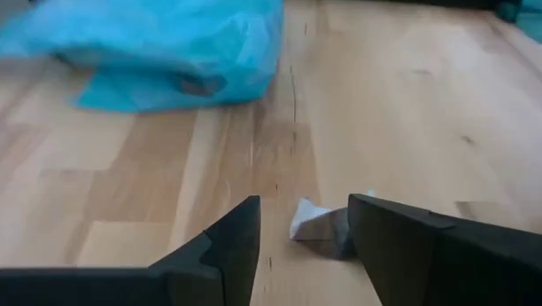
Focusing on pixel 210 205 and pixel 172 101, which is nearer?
pixel 210 205

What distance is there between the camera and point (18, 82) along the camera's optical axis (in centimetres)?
23.3

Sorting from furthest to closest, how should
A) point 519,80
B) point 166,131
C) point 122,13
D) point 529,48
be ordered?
point 529,48 > point 519,80 > point 122,13 > point 166,131

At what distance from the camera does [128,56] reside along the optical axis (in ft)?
0.665

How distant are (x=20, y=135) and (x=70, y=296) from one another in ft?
0.715

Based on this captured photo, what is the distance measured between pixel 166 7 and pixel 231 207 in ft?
0.677

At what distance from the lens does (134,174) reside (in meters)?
0.183

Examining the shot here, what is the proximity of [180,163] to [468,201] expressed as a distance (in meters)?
0.194

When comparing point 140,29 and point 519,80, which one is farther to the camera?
point 519,80

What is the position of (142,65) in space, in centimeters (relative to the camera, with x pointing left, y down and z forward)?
(9.2, -6.3, 20.7)

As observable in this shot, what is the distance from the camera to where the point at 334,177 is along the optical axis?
0.631 ft

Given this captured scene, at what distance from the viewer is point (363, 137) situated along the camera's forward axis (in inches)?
8.67

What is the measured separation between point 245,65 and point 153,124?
0.080 m

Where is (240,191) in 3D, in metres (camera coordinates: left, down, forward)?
(0.019, 0.024, 0.180)

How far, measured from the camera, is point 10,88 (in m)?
0.227

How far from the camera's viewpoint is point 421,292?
5.6 centimetres

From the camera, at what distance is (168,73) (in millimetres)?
223

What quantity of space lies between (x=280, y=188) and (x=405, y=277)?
0.124 metres

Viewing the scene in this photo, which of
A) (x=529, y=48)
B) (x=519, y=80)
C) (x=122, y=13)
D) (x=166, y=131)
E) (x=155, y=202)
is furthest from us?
(x=529, y=48)

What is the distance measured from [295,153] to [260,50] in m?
0.085

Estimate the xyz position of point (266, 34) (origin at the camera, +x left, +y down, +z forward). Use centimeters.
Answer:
(0.4, -9.8, 23.7)

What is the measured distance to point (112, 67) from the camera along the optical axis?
0.751ft

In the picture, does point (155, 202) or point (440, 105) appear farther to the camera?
point (440, 105)
